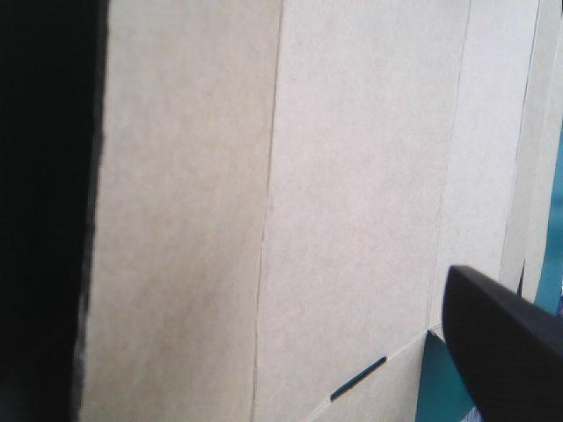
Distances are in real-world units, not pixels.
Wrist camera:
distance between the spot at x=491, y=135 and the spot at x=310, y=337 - 237mm
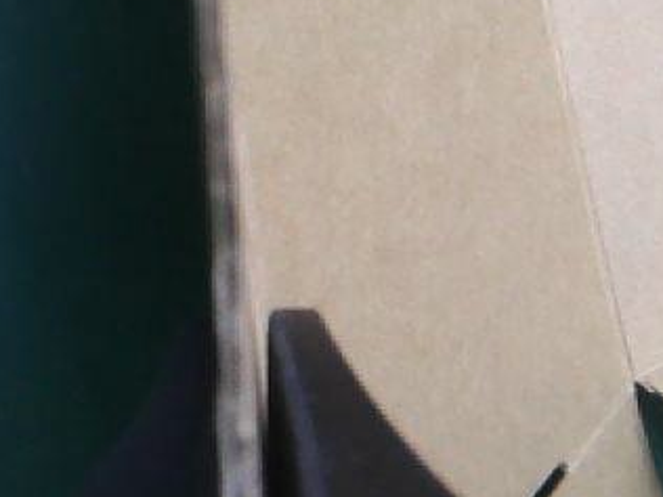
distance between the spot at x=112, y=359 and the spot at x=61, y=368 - 13mm
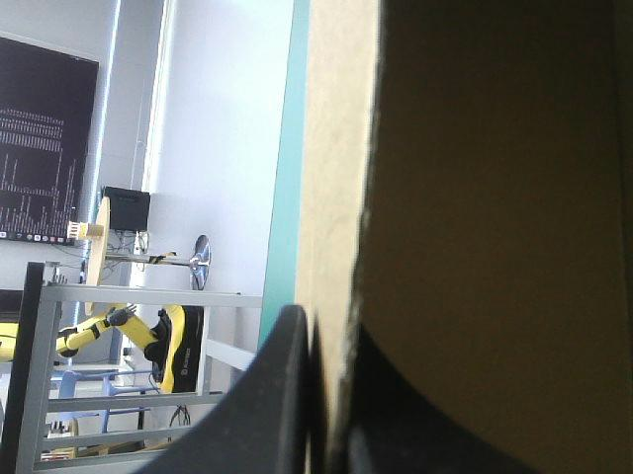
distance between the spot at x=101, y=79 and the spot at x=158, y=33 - 682mm
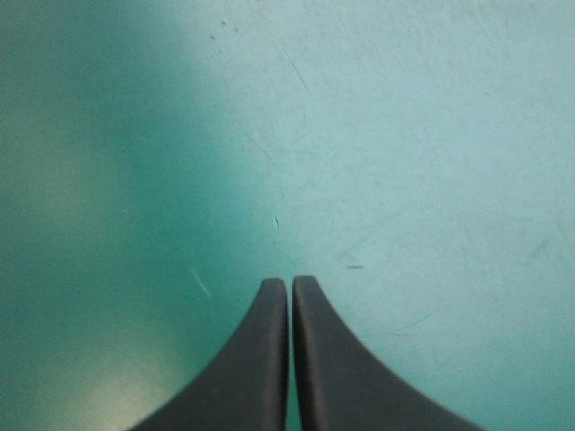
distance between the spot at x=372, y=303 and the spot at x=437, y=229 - 56mm
